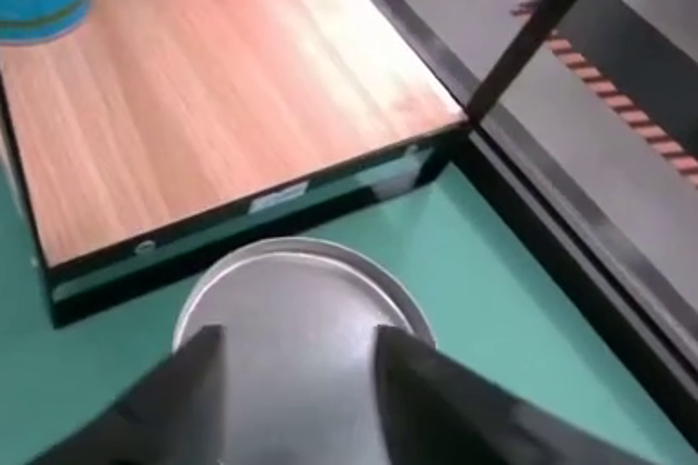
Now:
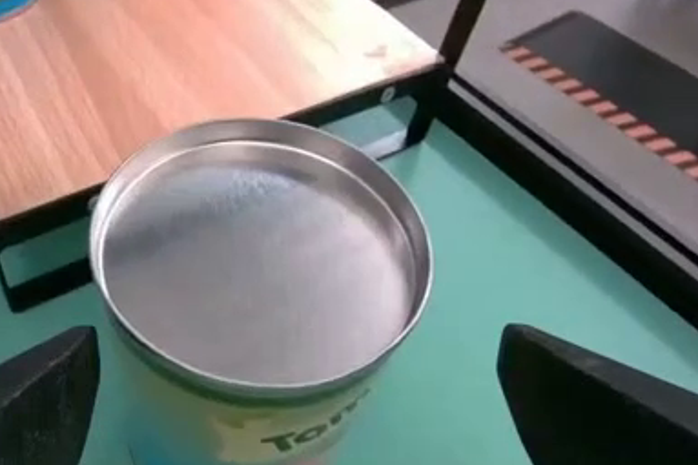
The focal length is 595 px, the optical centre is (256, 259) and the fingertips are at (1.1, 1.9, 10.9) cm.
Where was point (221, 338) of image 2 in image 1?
[261, 448]
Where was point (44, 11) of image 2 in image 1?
[94, 29]
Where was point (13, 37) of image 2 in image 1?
[66, 58]
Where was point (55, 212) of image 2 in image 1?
[105, 254]
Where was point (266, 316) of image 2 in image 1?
[295, 434]
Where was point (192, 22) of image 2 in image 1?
[233, 54]
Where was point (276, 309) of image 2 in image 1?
[303, 429]
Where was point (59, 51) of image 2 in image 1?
[108, 78]
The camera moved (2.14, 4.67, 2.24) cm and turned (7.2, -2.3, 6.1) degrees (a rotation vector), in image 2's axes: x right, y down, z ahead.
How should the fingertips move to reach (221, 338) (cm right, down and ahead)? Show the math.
In image 1: (261, 448)
Lens distortion: small
Corrected for the turn = (261, 448) rotated by (-7.2, 2.3, -6.1) degrees = (311, 531)
Shift in y = 531 - 338 = 193 px
Pixels from centre = 531 - 259 = 272 px
Depth = (focal length × move down - pixels from centre × move ahead) / shift = (595 × 4.67 - 272 × 2.24) / 193 = (2778.65 - 609.28) / 193 = 2169.37 / 193 = 11.2 cm
Right of the camera = (x - centre x) × depth / focal length = (221 - 256) × 11.2 / 595 = -0.7 cm
Down from the camera = (y - centre y) × depth / focal length = (338 - 259) × 11.2 / 595 = 1.5 cm
Offset = (right, down, depth) - fingertips = (-0.7, 1.5, 11.2) - (1.1, 1.9, 10.9) = (-1.8, -0.4, 0.3) cm
Is that point where the fingertips would close? yes
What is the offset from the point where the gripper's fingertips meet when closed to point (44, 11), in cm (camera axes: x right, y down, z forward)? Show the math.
In image 1: (94, 29)
Lens distortion: small
Corrected for the turn = (94, 29) rotated by (-7.2, 2.3, -6.1) degrees = (106, 129)
Shift in y = 129 - 11 = 118 px
Pixels from centre = 129 - 259 = -130 px
Depth = (focal length × move down - pixels from centre × move ahead) / shift = (595 × 4.67 - (-130) × 2.24) / 118 = (2778.65 - (-291.2)) / 118 = 3069.85 / 118 = 26.0 cm
Right of the camera = (x - centre x) × depth / focal length = (44 - 256) × 26.0 / 595 = -9.3 cm
Down from the camera = (y - centre y) × depth / focal length = (11 - 259) × 26.0 / 595 = -10.8 cm
Offset = (right, down, depth) - fingertips = (-9.3, -10.8, 26.0) - (1.1, 1.9, 10.9) = (-10.4, -12.7, 15.1) cm
Is that point where the fingertips would close? no
